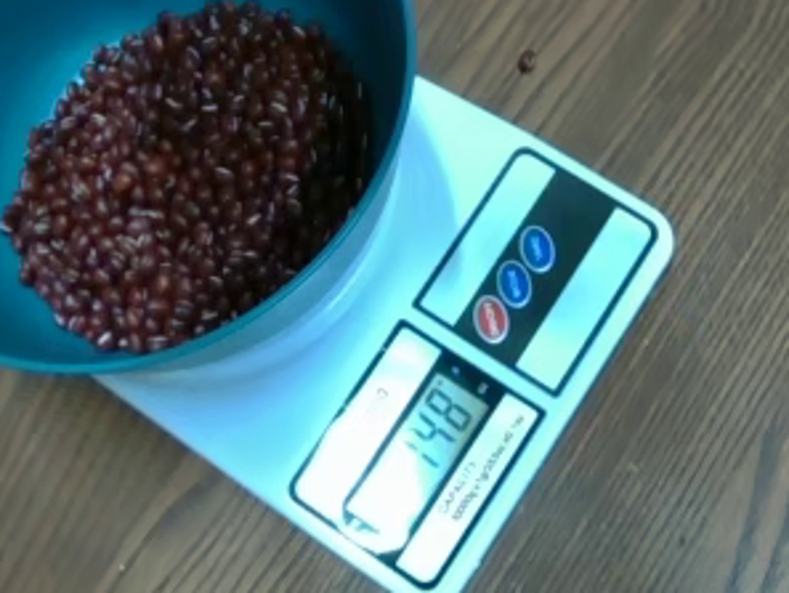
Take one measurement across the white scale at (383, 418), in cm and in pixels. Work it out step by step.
Physical size ≈ 15.1 cm
Edges: (268, 505), (529, 137)
Size in the image = √((529 − 268)² + (505 − 137)²) = 451 px
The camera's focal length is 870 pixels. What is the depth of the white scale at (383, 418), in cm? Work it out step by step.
Depth = focal length × physical size ÷ size in the image = 870 × 15.1 ÷ 451 = 29.1 cm
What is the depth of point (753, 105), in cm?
30.9
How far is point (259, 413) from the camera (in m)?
0.283
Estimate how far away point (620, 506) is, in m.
0.277
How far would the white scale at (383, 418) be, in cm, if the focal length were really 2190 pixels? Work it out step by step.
Depth = focal length × physical size ÷ size in the image = 2190 × 15.1 ÷ 451 = 73.3 cm
